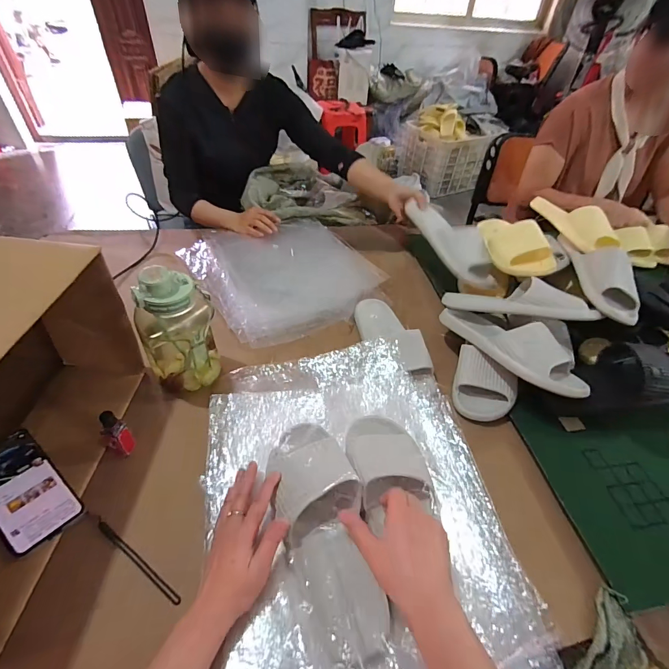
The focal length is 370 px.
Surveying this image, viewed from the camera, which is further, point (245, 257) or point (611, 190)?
point (611, 190)

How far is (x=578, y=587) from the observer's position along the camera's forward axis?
46.3cm

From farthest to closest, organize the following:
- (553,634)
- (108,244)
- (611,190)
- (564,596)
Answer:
(611,190)
(108,244)
(564,596)
(553,634)

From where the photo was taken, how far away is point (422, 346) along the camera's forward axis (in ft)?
2.25

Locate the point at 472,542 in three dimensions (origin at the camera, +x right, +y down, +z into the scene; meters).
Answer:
(0.176, 0.265, 0.465)

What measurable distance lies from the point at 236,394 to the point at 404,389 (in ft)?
0.91

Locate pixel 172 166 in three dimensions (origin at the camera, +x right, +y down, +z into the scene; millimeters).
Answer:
(-454, -469, 1023)

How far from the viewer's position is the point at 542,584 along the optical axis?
18.96 inches

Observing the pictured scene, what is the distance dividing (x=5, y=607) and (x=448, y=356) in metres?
0.70

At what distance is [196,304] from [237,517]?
30.2 cm

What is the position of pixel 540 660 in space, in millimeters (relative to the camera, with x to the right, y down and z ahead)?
(225, 356, 399)

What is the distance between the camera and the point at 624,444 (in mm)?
597

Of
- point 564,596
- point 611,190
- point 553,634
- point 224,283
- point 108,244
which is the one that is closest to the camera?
point 553,634

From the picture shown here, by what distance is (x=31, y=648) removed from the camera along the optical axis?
38.8cm

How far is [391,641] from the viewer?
395mm

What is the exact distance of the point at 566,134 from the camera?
110.5 cm

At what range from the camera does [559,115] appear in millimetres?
1098

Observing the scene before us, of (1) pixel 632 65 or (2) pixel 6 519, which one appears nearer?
(2) pixel 6 519

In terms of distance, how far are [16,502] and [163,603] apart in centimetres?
21.7

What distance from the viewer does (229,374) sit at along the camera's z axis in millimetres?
638

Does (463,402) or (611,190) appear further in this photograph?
(611,190)

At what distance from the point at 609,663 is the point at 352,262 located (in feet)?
2.58

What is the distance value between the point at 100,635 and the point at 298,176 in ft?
4.11
